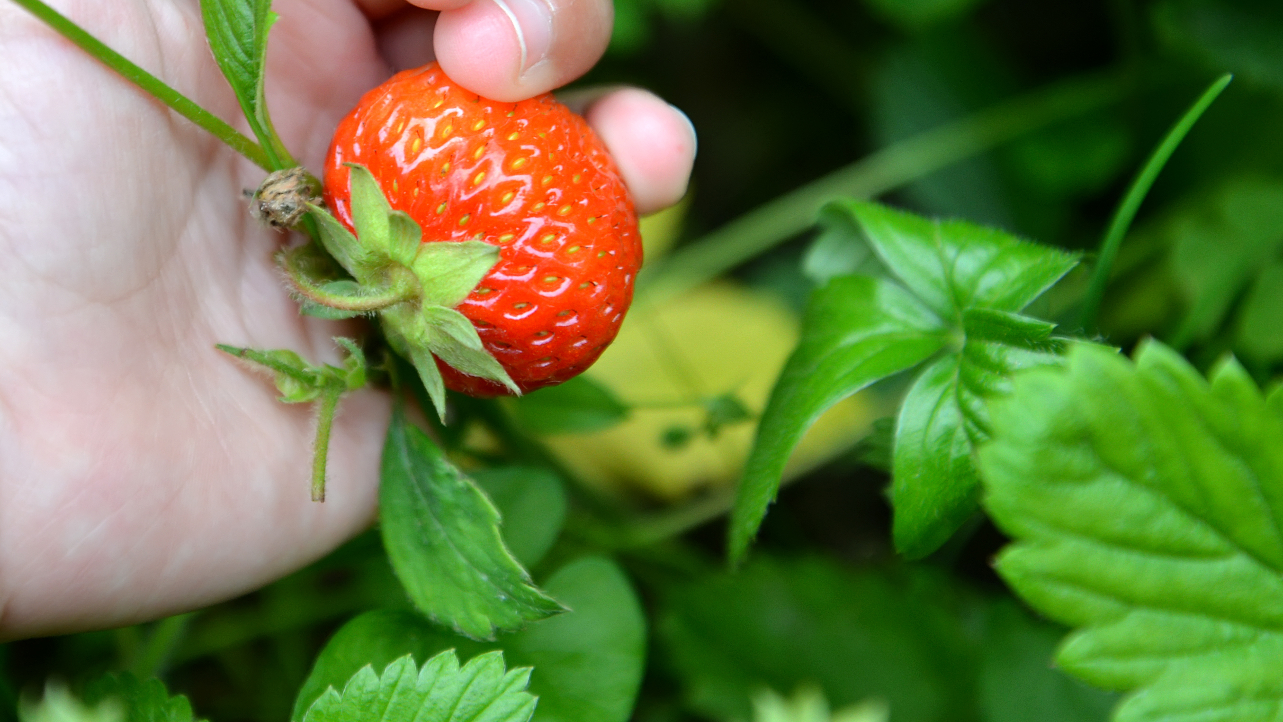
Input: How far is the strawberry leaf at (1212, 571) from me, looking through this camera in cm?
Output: 12.8
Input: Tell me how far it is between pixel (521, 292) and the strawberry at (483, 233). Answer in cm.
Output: 0.6
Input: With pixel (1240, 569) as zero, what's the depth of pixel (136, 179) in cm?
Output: 2.6
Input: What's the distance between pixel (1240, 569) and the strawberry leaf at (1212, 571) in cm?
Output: 0.2
